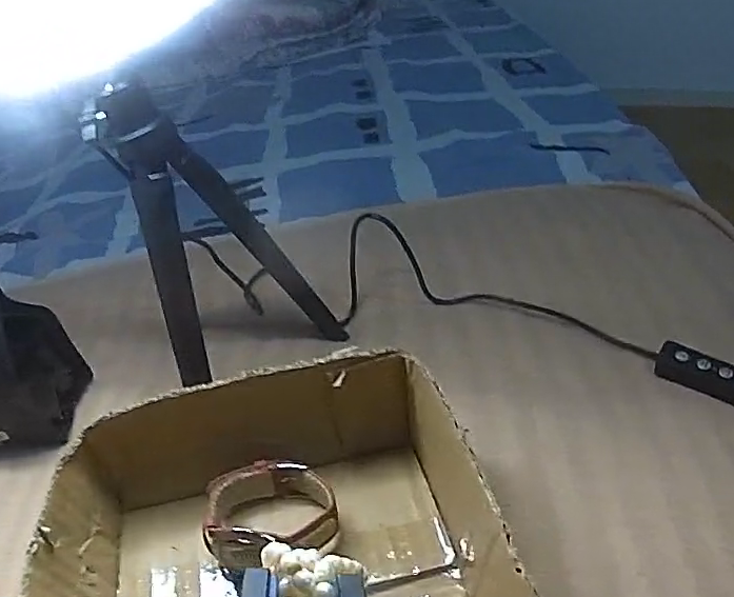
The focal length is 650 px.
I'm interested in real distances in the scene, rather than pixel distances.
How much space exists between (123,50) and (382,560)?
0.845ft

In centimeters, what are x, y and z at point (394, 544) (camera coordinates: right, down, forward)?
(1.4, 10.8, 27.2)

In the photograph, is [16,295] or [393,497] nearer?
[393,497]

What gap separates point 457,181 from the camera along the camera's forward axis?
0.591m

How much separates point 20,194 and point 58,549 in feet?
2.268

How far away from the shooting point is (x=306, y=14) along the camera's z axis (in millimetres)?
1005

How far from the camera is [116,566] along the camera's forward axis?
0.272 meters

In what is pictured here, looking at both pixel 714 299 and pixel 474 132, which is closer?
pixel 714 299

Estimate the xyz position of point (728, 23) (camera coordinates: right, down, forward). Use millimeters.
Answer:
(989, -790, 1460)

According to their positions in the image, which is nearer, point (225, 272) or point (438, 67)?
point (225, 272)

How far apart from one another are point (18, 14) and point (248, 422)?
0.748ft

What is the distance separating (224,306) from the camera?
45.8 cm

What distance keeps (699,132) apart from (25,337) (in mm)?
1613

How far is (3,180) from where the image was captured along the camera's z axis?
86.2 centimetres

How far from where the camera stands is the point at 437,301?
16.78 inches

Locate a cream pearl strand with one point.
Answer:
(308,569)

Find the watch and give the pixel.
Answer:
(276, 519)

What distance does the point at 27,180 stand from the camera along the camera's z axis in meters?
0.825

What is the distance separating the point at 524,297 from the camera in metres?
0.418
